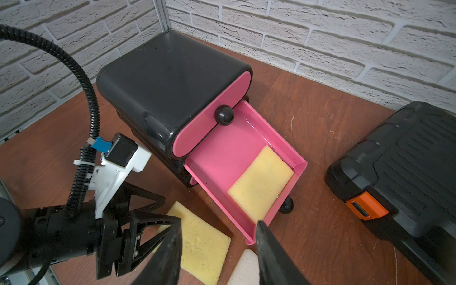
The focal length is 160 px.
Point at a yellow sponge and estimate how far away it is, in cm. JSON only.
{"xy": [263, 180], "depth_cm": 28.8}
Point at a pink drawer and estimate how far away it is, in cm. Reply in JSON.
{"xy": [226, 153], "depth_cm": 31.2}
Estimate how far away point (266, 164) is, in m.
0.30
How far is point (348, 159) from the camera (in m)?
0.28
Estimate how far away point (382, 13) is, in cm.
33.9
